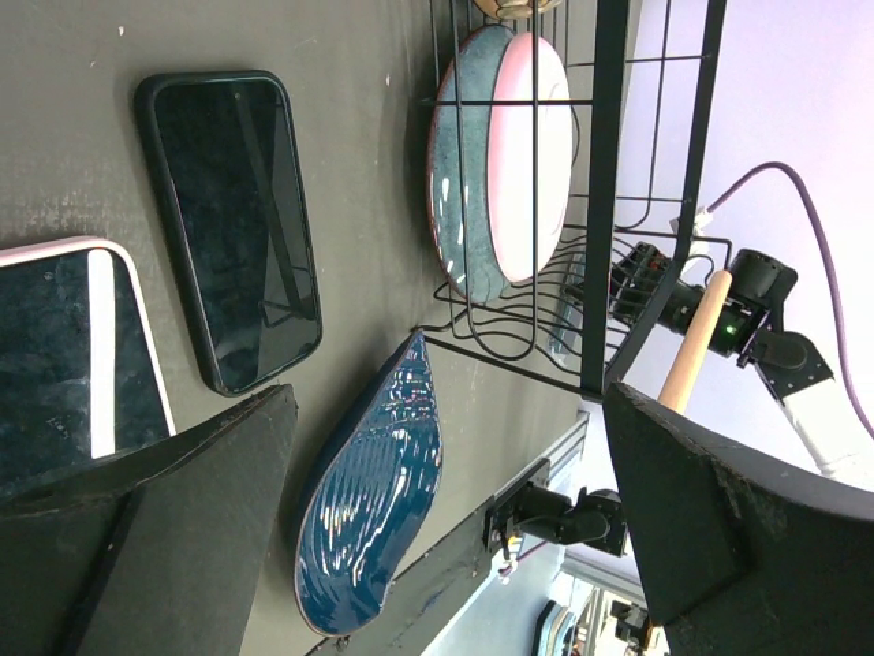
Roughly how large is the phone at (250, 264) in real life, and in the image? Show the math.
True size ≈ 14.8 cm
Edge pixels: (203, 74), (278, 373)
Apparent size = √((278 - 203)² + (373 - 74)²) = 308 px
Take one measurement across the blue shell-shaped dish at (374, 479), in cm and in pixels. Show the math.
True size ≈ 18.2 cm
Edge pixels: (307, 622), (430, 366)
Apparent size = √((430 - 307)² + (622 - 366)²) = 284 px
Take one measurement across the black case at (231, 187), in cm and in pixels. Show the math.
True size ≈ 15.0 cm
Edge pixels: (203, 72), (278, 374)
Apparent size = √((278 - 203)² + (374 - 72)²) = 311 px
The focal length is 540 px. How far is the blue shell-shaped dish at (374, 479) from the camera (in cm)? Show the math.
Depth = focal length · true size / apparent size = 540 · 18.2 / 284 = 34.6 cm
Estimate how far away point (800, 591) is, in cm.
6.5
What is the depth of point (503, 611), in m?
0.76
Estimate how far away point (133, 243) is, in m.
0.22
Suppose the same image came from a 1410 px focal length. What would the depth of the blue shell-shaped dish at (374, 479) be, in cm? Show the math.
Depth = focal length · true size / apparent size = 1410 · 18.2 / 284 = 90.4 cm
